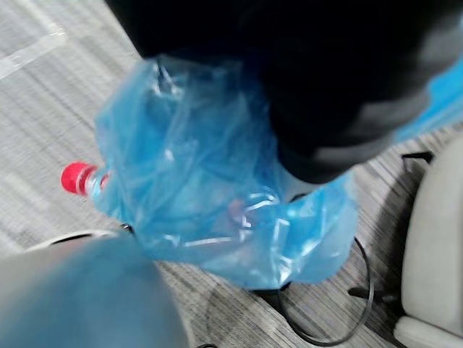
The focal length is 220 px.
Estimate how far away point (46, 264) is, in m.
0.10
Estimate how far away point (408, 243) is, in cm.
61.6
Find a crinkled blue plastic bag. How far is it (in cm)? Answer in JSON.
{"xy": [187, 141], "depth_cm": 6.9}
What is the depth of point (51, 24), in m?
0.54
